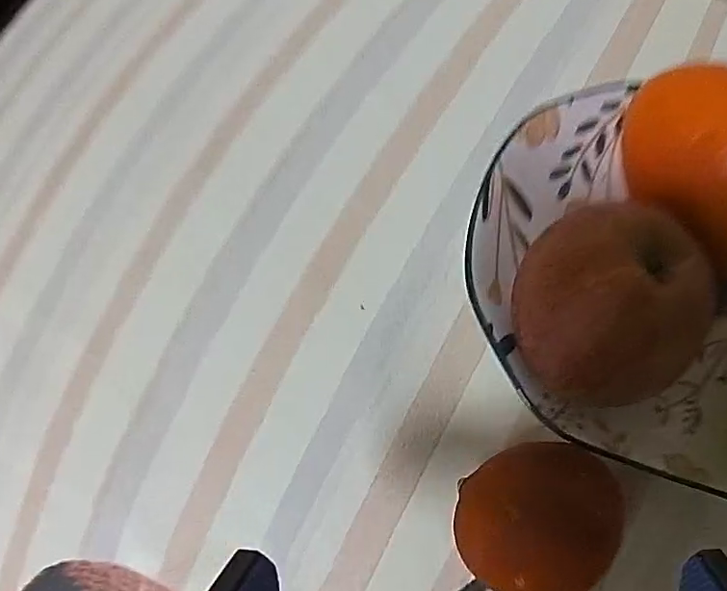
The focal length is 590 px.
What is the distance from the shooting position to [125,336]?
240 millimetres

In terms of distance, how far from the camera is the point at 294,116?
261mm

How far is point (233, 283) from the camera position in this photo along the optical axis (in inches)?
9.45

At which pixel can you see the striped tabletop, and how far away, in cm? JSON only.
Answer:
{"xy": [165, 203], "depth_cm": 25.7}

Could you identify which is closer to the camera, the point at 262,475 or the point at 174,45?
the point at 262,475

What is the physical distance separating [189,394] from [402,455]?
89 mm

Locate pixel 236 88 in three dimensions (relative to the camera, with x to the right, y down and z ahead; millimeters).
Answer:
(-64, -101, 271)

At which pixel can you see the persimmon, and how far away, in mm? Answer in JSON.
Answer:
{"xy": [537, 523], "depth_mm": 154}

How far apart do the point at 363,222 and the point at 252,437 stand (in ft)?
0.313

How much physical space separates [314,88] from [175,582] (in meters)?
0.221

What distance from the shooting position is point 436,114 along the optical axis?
0.252 m

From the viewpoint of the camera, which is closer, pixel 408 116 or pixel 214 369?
pixel 214 369

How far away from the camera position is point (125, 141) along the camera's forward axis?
0.890 feet

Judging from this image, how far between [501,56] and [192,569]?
10.24 inches

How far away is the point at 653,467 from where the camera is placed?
0.561ft

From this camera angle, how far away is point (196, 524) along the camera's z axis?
0.700ft

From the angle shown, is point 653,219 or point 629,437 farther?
point 629,437

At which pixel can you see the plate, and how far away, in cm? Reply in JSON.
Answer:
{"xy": [494, 203], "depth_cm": 20.9}

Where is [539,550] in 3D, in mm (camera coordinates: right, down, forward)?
(49, 72, 151)

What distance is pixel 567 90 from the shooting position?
250mm
